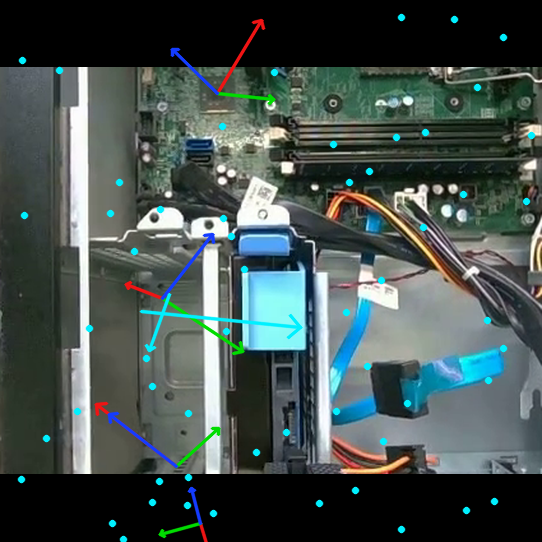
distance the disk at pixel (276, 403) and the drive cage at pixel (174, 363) 16.2 cm.
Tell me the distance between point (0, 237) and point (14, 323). 2.6 cm.
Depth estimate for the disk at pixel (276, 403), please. 17.0 cm.
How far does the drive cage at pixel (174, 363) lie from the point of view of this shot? 31.9 cm.
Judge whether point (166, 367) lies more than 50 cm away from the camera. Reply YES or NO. NO.
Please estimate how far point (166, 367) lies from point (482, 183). 22.7 cm.
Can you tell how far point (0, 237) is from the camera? 15.1 cm.
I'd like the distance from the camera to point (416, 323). 32.5 cm.
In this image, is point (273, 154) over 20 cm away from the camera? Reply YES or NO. YES.
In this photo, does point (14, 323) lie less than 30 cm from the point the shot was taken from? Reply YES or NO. YES.
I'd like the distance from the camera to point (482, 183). 31.3 cm.
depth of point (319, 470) 15.0 cm.
